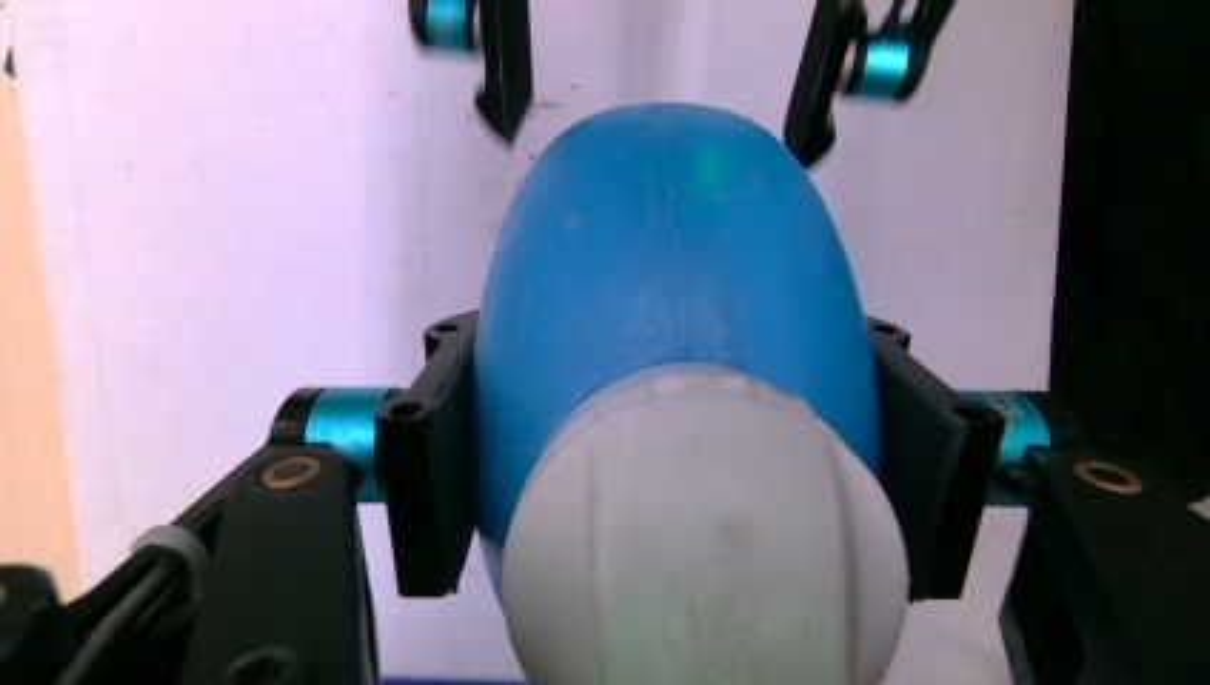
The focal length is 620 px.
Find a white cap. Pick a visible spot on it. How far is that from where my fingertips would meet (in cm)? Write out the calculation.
Where the fingertips would meet: pixel (658, 383), depth ≈ 11.4 cm
White cap: pixel (709, 563), depth ≈ 5.4 cm
Ahead = object depth - fingertip depth = 5.4 - 11.4 = -6.0 cm
Right of the fingertips ≈ -0.1 cm
Down from the fingertips ≈ 1.2 cm
Distance = sqrt(ahead^2 + right^2 + down^2) = sqrt((-6.0)^2 + (-0.1)^2 + 1.2^2) = 6.1 cm
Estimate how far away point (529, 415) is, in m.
0.08
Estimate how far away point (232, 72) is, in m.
0.30
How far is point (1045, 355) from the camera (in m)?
0.29
